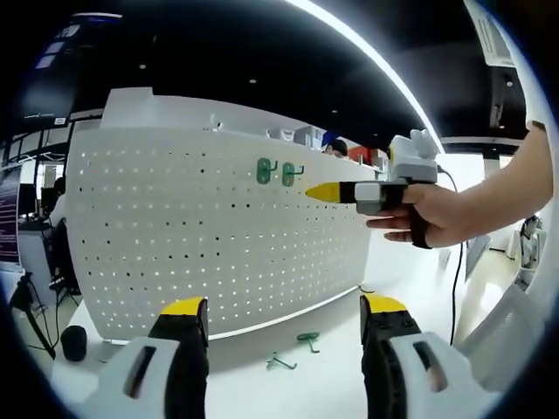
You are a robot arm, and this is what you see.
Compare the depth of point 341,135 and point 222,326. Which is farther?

point 341,135

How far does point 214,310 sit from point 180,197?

about 202 mm

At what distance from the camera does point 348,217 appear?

about 446 mm

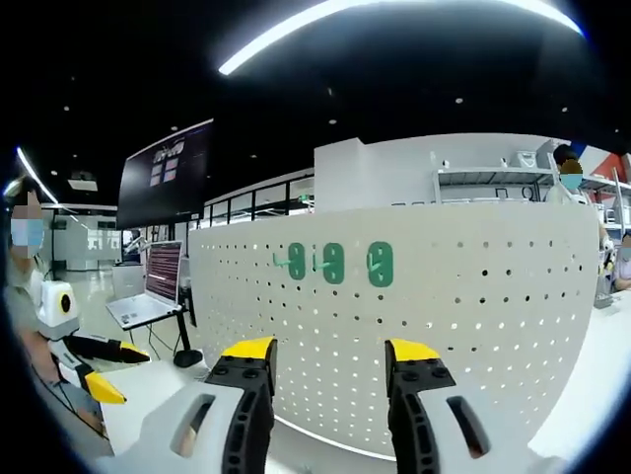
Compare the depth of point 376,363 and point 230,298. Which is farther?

point 230,298

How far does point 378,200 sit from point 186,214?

about 2479 mm

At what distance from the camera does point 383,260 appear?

about 199 mm

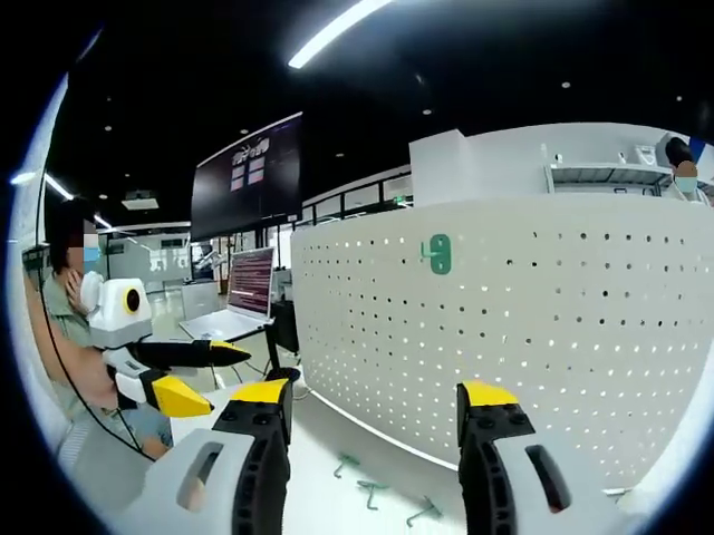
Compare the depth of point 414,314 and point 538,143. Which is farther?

point 538,143

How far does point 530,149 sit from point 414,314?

about 2787 mm

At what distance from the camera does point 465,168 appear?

about 2435 mm

